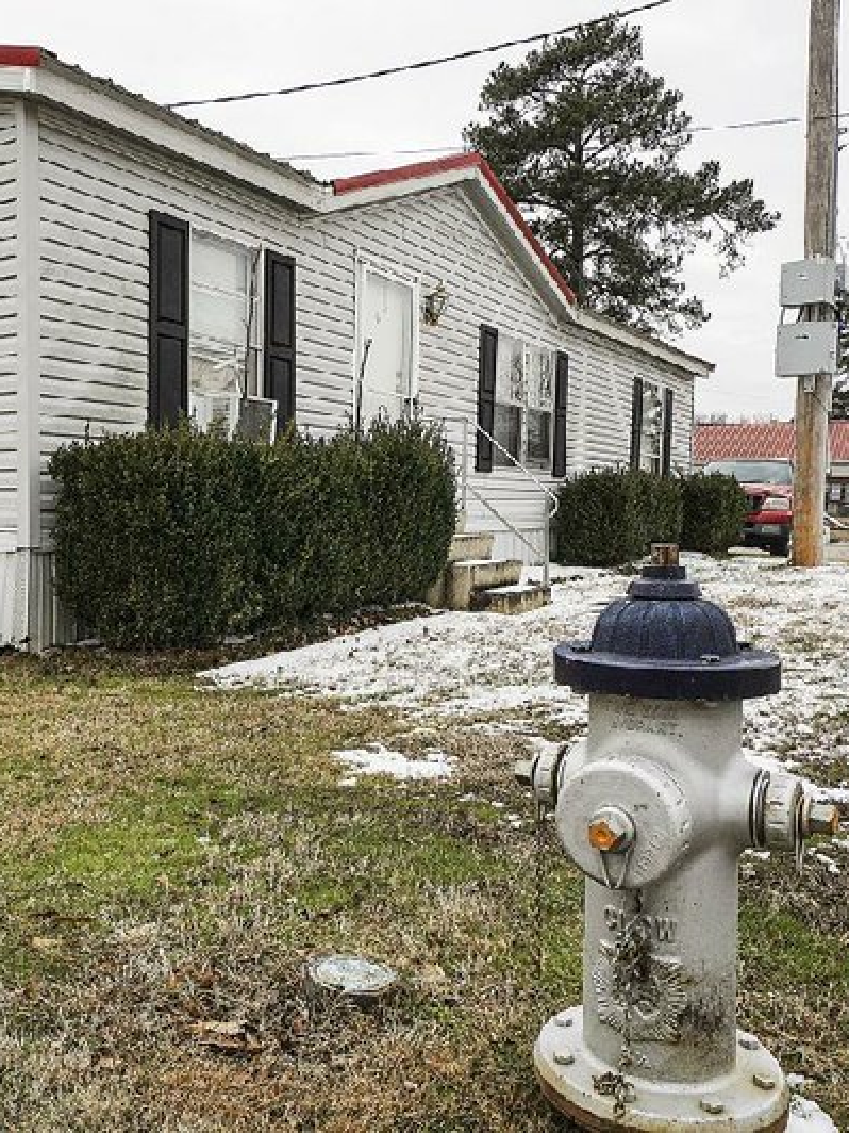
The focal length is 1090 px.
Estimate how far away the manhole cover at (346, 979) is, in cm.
235.0
